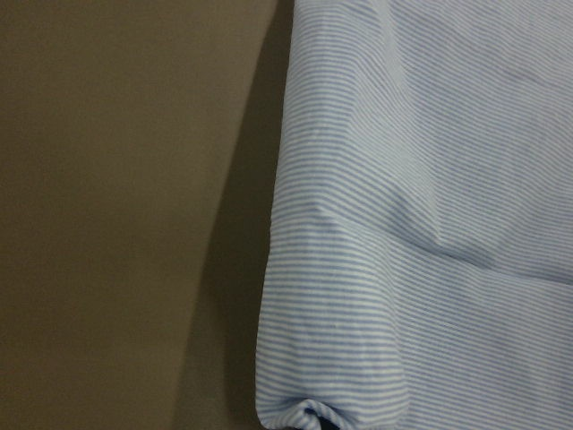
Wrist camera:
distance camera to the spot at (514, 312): 0.230 meters.
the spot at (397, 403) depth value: 0.172 meters.
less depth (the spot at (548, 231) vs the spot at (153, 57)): The spot at (153, 57).
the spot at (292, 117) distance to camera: 0.194 meters.
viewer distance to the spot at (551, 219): 0.241 meters.
